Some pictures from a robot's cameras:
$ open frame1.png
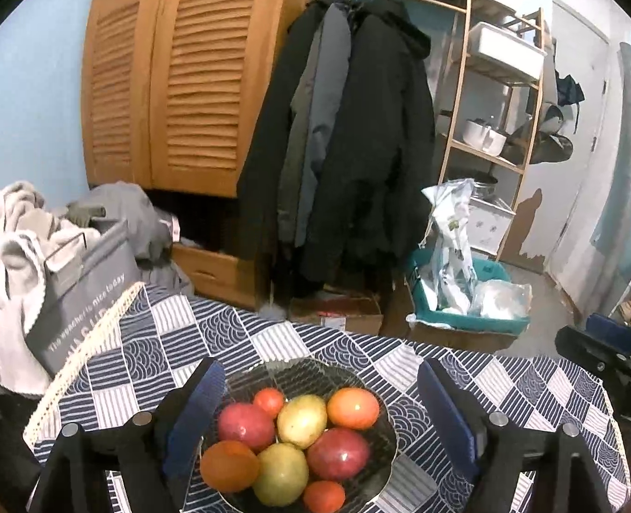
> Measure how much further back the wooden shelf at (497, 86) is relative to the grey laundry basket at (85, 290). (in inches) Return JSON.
{"result_in": 16}
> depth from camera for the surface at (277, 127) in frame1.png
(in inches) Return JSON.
{"result_in": 24}
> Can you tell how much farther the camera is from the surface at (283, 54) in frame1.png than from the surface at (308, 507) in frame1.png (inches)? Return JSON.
{"result_in": 13}
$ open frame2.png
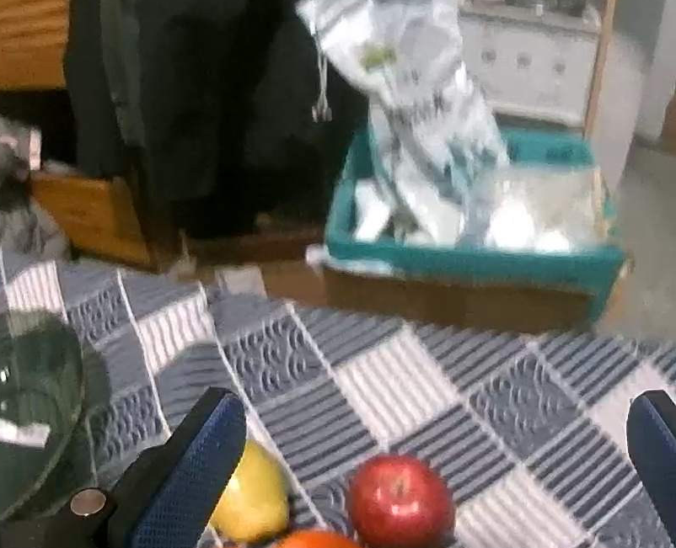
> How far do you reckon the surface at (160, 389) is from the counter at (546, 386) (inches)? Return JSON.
{"result_in": 12}
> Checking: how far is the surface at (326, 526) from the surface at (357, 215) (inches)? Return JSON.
{"result_in": 17}
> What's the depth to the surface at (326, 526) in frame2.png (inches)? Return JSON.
{"result_in": 13}
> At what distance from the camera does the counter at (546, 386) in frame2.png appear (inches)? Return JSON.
{"result_in": 15}
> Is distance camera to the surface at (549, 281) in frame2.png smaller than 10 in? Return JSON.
{"result": false}
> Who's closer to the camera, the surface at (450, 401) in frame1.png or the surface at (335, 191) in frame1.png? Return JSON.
{"result": "surface at (450, 401) in frame1.png"}
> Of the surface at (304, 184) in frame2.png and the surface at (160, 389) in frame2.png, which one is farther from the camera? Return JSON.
{"result": "surface at (304, 184) in frame2.png"}
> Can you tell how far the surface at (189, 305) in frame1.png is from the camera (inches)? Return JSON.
{"result_in": 19}
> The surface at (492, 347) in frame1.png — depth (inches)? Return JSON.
{"result_in": 25}
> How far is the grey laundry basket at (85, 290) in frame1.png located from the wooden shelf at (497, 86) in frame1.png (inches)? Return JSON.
{"result_in": 56}
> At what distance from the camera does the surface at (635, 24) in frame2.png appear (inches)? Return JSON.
{"result_in": 34}
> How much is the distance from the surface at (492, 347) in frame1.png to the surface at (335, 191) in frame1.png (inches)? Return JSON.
{"result_in": 23}
